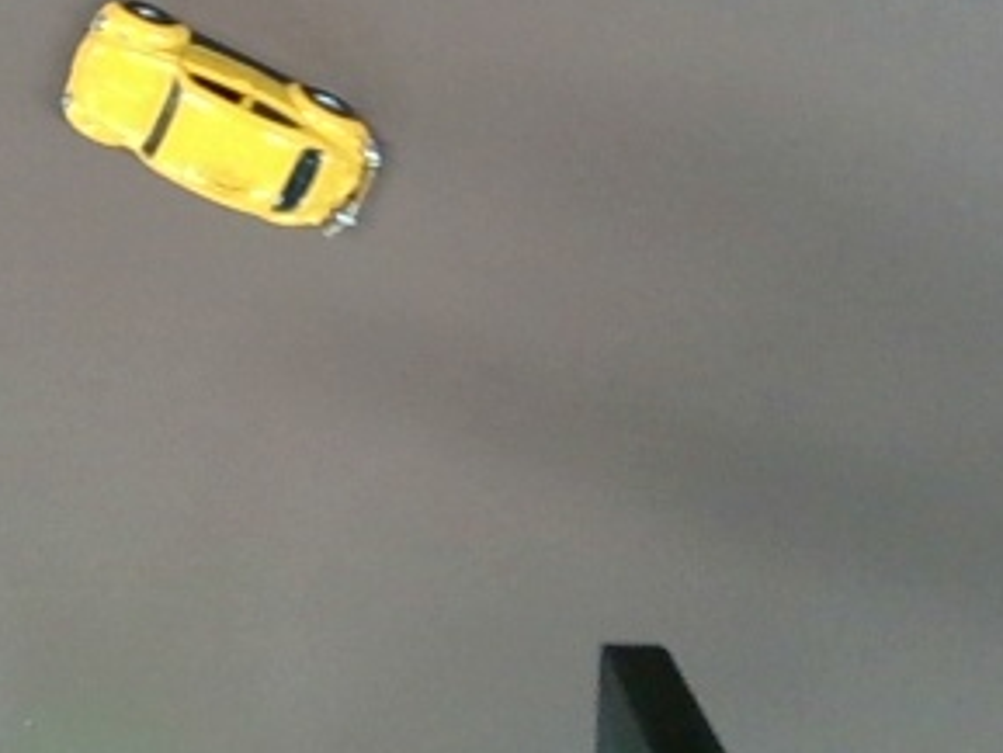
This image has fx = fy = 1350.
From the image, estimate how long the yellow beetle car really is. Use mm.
110
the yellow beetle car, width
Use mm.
48
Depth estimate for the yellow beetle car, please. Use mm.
439
